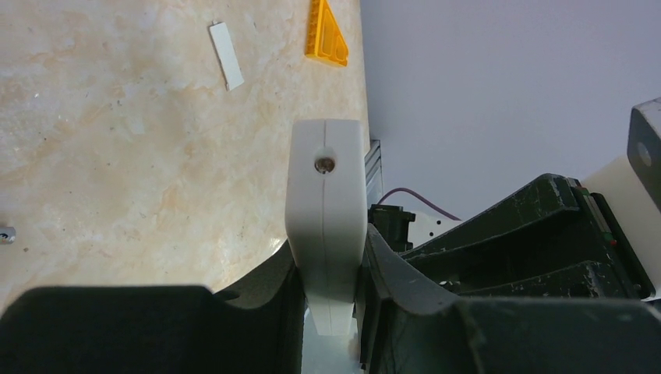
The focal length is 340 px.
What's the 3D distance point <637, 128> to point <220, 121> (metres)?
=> roughly 0.320 metres
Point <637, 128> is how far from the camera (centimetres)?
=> roughly 13.2 centimetres
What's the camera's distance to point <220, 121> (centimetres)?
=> roughly 34.2 centimetres
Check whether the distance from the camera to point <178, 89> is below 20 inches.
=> yes
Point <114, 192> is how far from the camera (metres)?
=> roughly 0.246 metres
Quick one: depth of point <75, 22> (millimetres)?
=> roughly 213 millimetres
